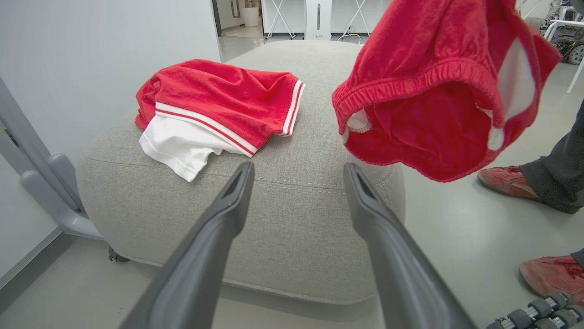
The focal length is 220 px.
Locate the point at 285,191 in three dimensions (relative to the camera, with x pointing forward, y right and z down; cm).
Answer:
(28.5, -0.8, 4.3)

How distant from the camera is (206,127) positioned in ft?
0.980

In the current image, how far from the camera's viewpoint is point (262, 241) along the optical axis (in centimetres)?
30.2

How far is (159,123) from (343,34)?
3.602 meters

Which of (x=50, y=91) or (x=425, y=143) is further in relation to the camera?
(x=50, y=91)

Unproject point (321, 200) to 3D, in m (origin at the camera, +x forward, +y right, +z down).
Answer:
(0.279, 0.037, 0.053)

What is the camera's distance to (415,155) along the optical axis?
0.708ft

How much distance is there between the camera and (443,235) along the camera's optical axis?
1.955 ft

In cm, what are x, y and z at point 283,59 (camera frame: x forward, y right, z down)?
(70.1, -2.7, -30.9)

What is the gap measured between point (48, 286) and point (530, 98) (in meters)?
0.879

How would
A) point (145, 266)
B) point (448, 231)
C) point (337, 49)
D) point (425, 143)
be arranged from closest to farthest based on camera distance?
point (425, 143), point (145, 266), point (448, 231), point (337, 49)

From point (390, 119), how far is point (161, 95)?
295 millimetres

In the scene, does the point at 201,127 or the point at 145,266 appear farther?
the point at 145,266

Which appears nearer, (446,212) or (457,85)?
(457,85)

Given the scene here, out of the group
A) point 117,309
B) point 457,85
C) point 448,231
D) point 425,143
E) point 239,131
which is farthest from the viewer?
point 448,231

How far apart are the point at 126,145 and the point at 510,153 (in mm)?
1331

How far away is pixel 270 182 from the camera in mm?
290

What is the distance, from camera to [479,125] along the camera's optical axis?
17.6 cm

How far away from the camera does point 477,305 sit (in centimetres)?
44.4

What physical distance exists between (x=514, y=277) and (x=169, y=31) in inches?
51.98

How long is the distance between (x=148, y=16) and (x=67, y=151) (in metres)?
0.530

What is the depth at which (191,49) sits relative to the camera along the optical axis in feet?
3.310

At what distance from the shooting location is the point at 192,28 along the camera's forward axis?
100.4 cm
